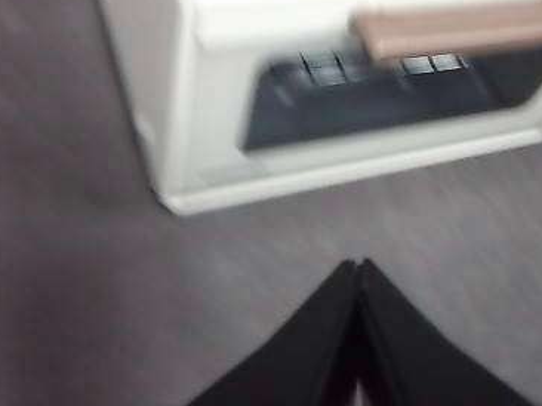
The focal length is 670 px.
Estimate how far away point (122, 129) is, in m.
0.480
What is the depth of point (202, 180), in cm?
40.7
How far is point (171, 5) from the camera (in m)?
0.307
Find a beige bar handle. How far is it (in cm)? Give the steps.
Pixel: (465, 30)
Opposite edges: (468, 7), (472, 54)
Size in pixels = sqrt((472 - 468)**2 + (54 - 7)**2) = 47 px
True size ~ 2.6 cm
Distance = focal length * true size / size in pixels = 670 * 2.6 / 47 = 37.1 cm
